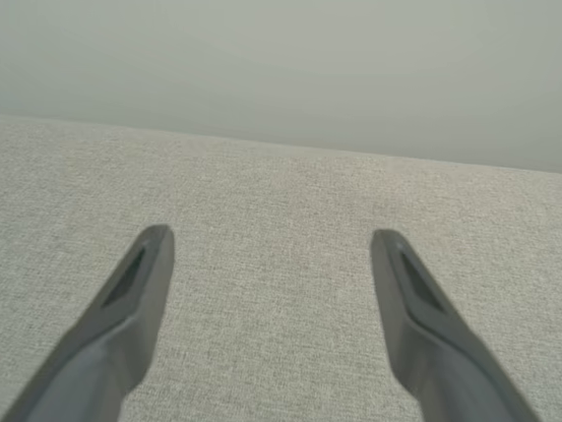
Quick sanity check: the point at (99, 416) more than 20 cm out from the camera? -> No.
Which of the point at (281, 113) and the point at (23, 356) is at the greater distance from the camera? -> The point at (281, 113).
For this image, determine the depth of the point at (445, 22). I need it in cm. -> 56.9 cm.
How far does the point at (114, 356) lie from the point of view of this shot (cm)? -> 7.9 cm.
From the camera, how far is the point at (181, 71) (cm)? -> 66.0 cm.
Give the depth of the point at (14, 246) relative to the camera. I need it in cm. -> 31.5 cm.
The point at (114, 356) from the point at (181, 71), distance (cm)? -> 62.7 cm.
